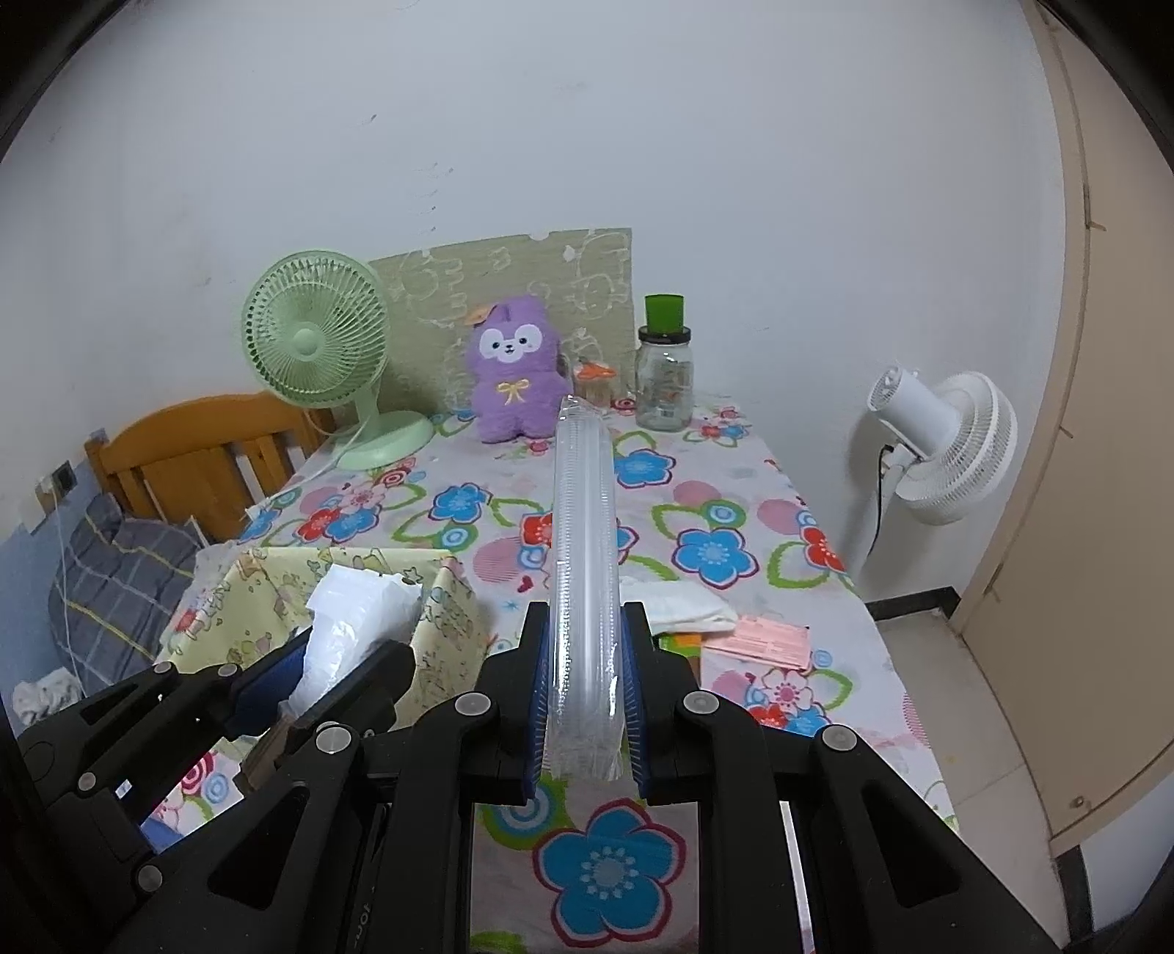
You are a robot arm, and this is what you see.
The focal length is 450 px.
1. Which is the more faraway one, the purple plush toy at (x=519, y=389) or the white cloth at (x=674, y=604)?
The purple plush toy
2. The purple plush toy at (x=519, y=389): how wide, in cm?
Approximately 12.1cm
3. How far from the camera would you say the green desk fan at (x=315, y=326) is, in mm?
Approximately 444mm
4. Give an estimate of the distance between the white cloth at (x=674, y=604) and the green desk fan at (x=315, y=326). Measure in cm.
Approximately 49.7cm
